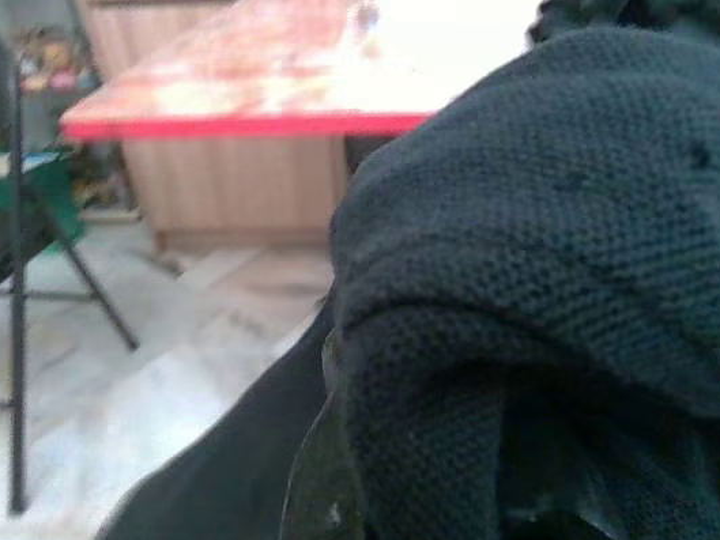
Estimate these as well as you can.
The scene depth at the black knit near (561, 268) is 5.3 cm.
Measured from the camera, point (438, 174) is 6.2 cm away.
A straight line from point (117, 89) to the black knit near (561, 268) would be 59.6 cm long.
